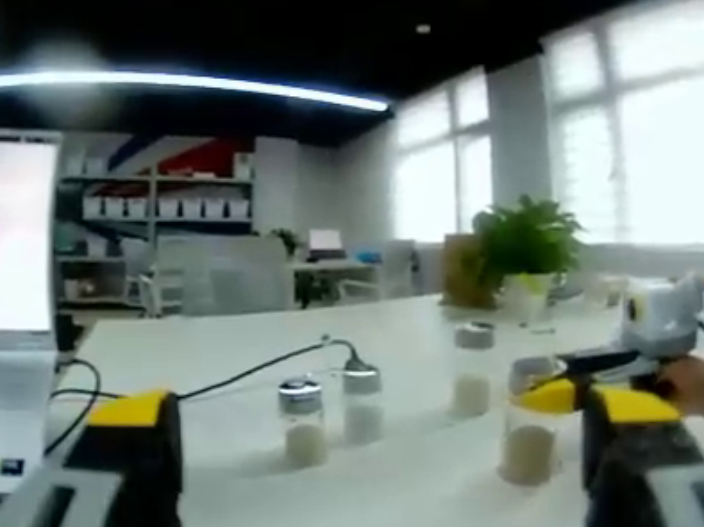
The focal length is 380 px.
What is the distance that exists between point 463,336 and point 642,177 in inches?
92.88

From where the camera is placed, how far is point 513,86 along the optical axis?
276.3 cm

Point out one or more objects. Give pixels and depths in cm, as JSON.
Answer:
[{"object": "gripped bottle", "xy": [528, 431], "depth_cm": 29.6}]

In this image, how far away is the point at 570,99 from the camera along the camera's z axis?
230.0 centimetres

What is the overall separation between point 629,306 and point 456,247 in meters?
0.995

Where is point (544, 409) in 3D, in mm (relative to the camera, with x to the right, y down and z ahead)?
(159, 129, 270)

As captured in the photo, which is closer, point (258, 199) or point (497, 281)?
point (497, 281)

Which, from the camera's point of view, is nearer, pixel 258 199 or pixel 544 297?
pixel 544 297

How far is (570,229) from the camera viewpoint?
991 millimetres

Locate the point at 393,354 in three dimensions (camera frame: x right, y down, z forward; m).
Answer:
(0.086, 0.192, 0.765)

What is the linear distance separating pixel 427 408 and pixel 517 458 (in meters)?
0.207

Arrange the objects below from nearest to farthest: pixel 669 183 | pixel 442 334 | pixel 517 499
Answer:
pixel 517 499 < pixel 442 334 < pixel 669 183

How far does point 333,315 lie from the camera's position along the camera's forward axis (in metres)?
1.184

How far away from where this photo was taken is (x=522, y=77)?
265.8 cm

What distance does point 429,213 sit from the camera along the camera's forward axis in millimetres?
4003

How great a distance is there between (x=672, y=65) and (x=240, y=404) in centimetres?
287.0

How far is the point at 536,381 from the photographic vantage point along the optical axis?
0.962 ft

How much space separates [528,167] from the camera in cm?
275.1
